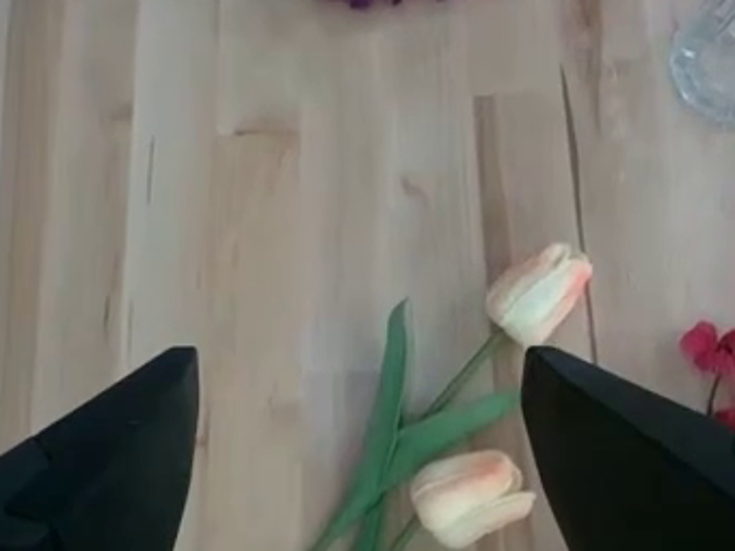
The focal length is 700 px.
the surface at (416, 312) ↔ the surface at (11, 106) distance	24.6 cm
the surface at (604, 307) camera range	32.7 cm
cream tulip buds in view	Yes
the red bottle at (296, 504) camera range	Red bottle not found
